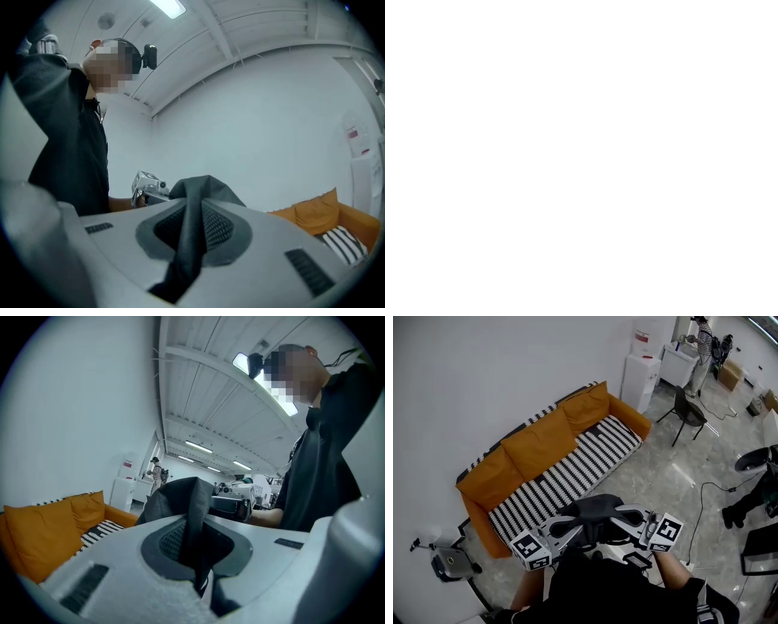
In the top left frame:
### Is the spot at pixel column 222, row 83 less than 3 m from the camera?
yes

### Could you estimate how far the spot at pixel column 182, row 172 is from the camera? (Unit: metres) No need to be exact.
approx. 1.2 m

### Identify whichever of the spot at pixel column 205, row 78 and the spot at pixel column 210, row 150 lies farther from the camera.
the spot at pixel column 205, row 78

### Distance, the spot at pixel column 162, row 154 to the spot at pixel column 186, row 79? (Unit: metres) No need to be exact.
approx. 1.3 m

### How far back from the lens is the spot at pixel column 186, row 79? (Unit: metres) No need to be exact.
approx. 1.2 m

